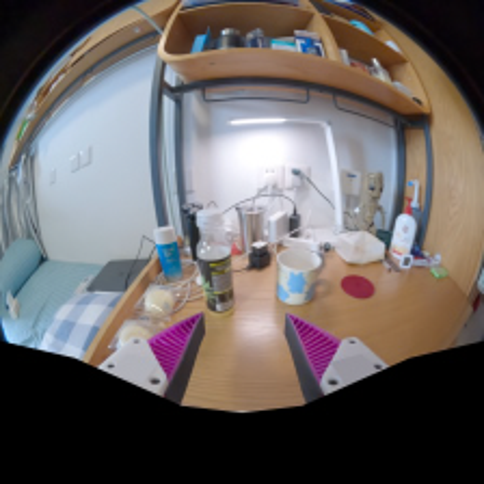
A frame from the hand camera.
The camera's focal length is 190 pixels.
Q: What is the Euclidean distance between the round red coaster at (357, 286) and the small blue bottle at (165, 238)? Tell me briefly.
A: Close to 44 centimeters.
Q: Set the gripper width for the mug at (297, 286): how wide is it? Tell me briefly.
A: Around 7 centimeters, I'd say.
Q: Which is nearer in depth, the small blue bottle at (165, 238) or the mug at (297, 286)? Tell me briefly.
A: Looks like the mug.
